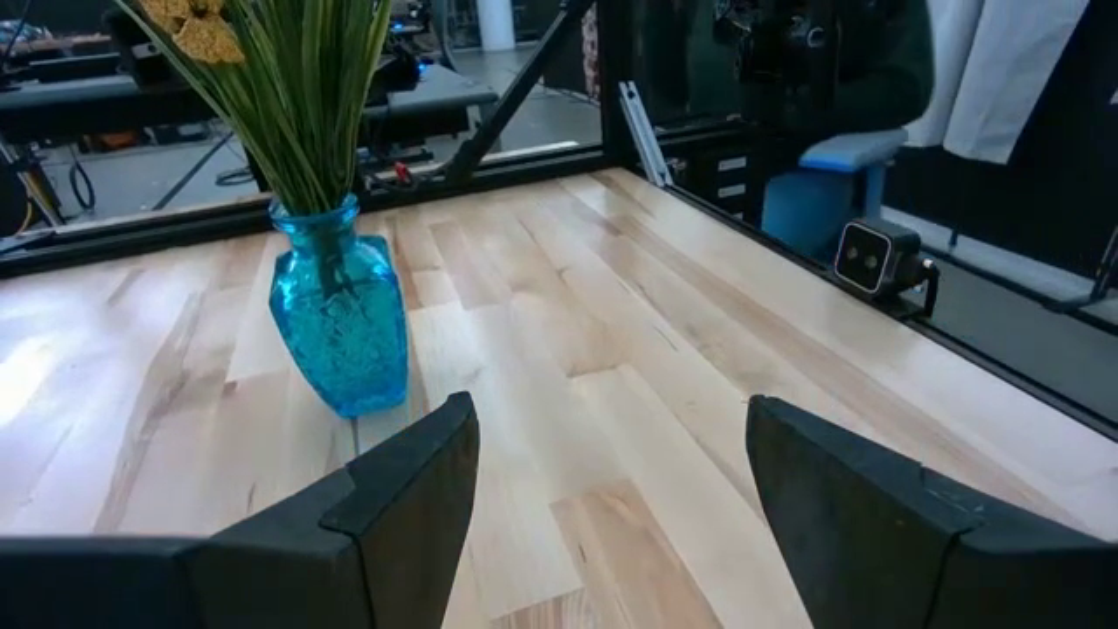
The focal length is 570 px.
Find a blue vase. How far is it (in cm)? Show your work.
Location: (338, 318)
Opposite edges: (274, 321), (401, 296)
Span in pixels = sqrt((401 - 274)**2 + (321 - 296)**2) = 129 px
True span ~ 6.9 cm
Distance = focal length * true span / span in pixels = 570 * 6.9 / 129 = 30.5 cm
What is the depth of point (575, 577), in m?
0.24
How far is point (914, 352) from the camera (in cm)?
36.0
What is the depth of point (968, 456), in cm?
28.2
